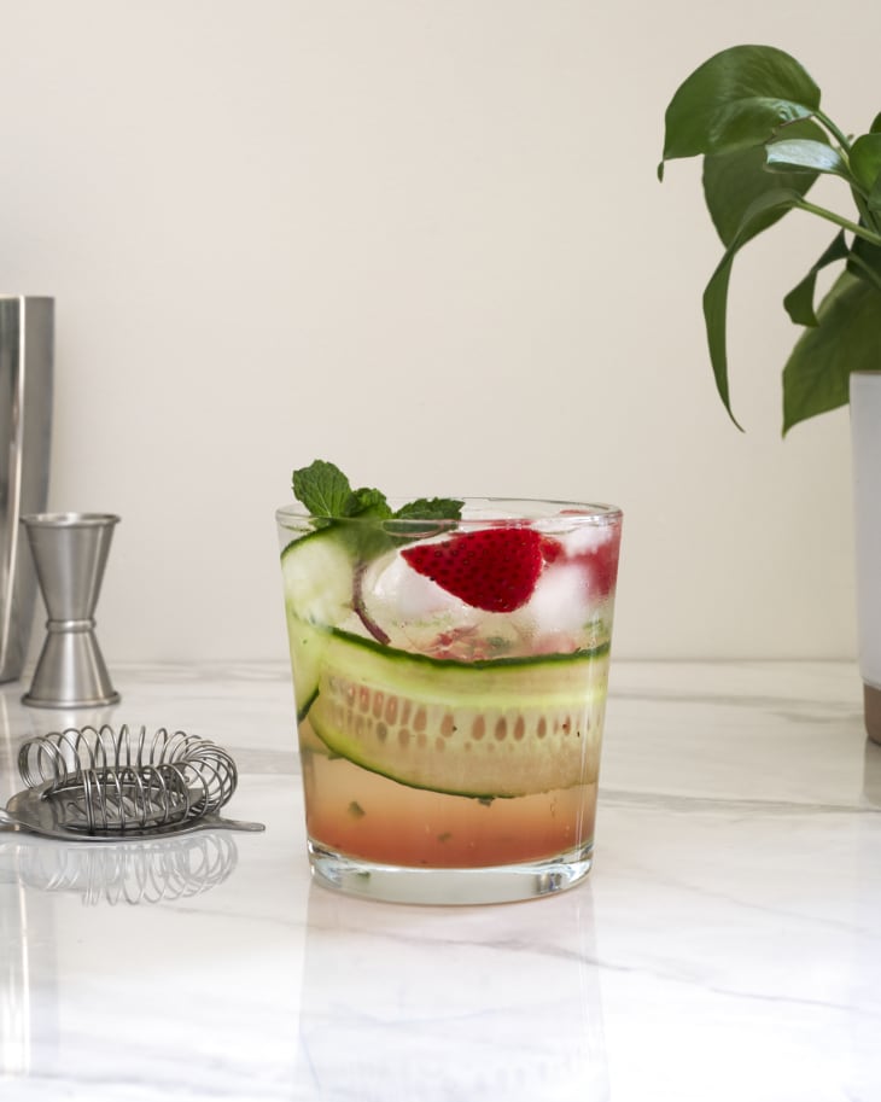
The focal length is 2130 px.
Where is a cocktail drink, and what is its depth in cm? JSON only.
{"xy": [447, 688], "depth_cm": 53.2}
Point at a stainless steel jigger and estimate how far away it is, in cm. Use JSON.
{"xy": [70, 607], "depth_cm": 82.3}
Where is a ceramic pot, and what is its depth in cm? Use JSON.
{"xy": [869, 537], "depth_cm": 70.8}
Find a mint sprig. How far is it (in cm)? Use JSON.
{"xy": [366, 507], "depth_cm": 55.7}
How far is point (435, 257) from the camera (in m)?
0.897
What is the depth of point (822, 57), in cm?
89.5
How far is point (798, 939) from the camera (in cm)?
53.2
